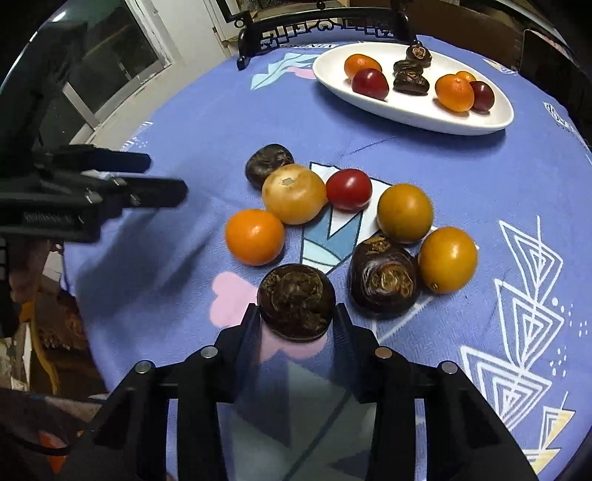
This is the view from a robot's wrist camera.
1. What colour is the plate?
The plate is white.
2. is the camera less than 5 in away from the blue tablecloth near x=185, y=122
No
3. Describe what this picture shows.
Black robotic grippers reach over a table with a patterned cloth, where small round orange, red and dark brown fruit-like items lie in a group, with more of them on a plate behind.
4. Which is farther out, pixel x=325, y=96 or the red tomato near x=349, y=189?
Pixel x=325, y=96
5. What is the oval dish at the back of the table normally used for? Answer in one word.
Serving
